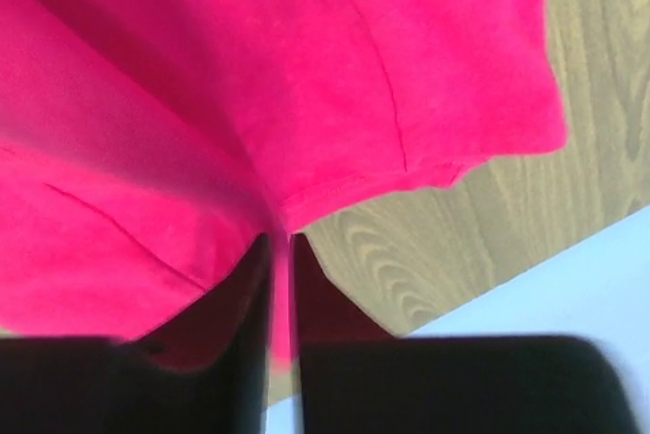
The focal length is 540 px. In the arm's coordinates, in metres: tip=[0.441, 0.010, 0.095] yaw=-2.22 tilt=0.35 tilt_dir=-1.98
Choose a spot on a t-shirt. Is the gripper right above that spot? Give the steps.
T-shirt: at (144, 57)
Going straight down, the gripper lands at: (224, 108)
Gap right in the picture ≈ -0.023 m
Gap up in the picture ≈ 0.025 m
Picture right, in the arm's axes = (cos(yaw), sin(yaw)) = (cos(-2.22), sin(-2.22)) = (-0.605, -0.797)
Picture up, in the arm's axes = (-sin(yaw), cos(yaw)) = (0.797, -0.605)
Move = gap right × picture right + gap up × picture up = -0.023 × (-0.605, -0.797) + 0.025 × (0.797, -0.605) = (0.034, 0.003) m
New position = tip + move = (0.441, 0.010) + (0.034, 0.003) = (0.475, 0.013) m
Distance to move = √(0.034² + 0.003²) = 0.034 m
Lined up (within 0.02 m)? 0.034 ≥ 0.02, so no
